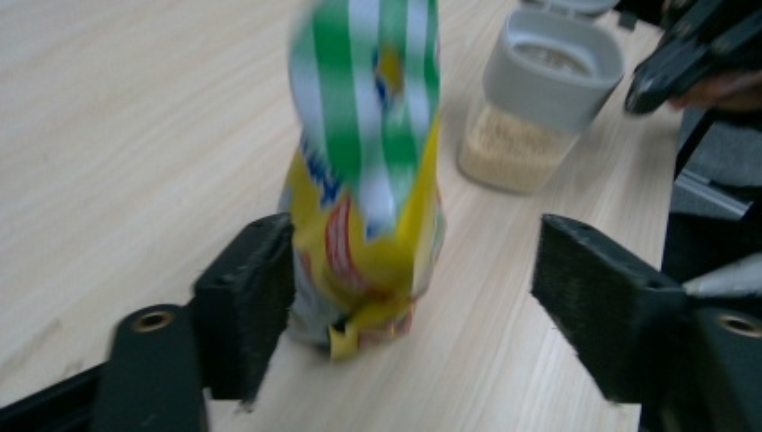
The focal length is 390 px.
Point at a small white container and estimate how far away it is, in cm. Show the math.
Location: (509, 130)
Edges: (488, 65), (597, 112)
Size in the image = sqrt((597 - 488)^2 + (112 - 65)^2) = 119 px
True size ≈ 7.1 cm
Depth = focal length * true size / size in the image = 390 * 7.1 / 119 = 23.3 cm
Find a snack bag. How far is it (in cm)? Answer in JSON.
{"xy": [347, 211], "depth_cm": 12.7}
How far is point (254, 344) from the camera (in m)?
0.07
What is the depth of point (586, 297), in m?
0.08
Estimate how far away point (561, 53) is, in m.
0.27
